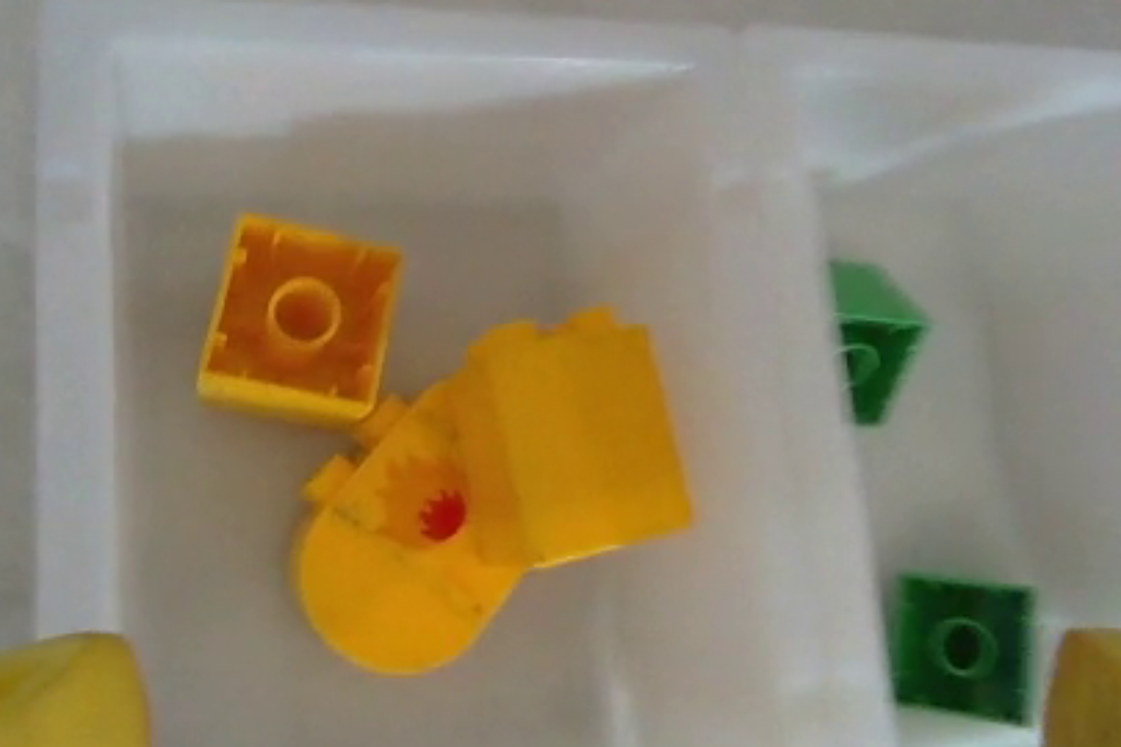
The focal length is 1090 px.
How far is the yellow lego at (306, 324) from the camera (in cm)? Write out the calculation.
True span ≈ 3.2 cm
Edge pixels: (218, 306), (388, 342)
Span in the image = √((388 − 218)² + (342 − 306)²) = 174 px
Depth = focal length × true span / span in the image = 1090 × 3.2 / 174 = 20.0 cm
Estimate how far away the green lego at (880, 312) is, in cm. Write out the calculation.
True span ≈ 3.4 cm
Edge pixels: (874, 266), (893, 397)
Span in the image = √((893 − 874)² + (397 − 266)²) = 132 px
Depth = focal length × true span / span in the image = 1090 × 3.4 / 132 = 28.1 cm
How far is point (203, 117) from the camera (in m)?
0.190
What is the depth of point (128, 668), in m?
0.091
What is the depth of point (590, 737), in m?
0.242
